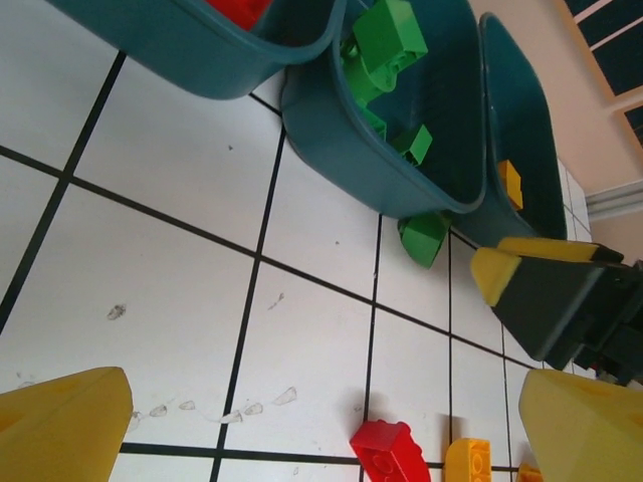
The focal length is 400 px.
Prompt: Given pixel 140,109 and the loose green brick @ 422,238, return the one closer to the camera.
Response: pixel 140,109

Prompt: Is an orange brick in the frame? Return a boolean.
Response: true

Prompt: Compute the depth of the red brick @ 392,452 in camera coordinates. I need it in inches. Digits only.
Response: 8.5

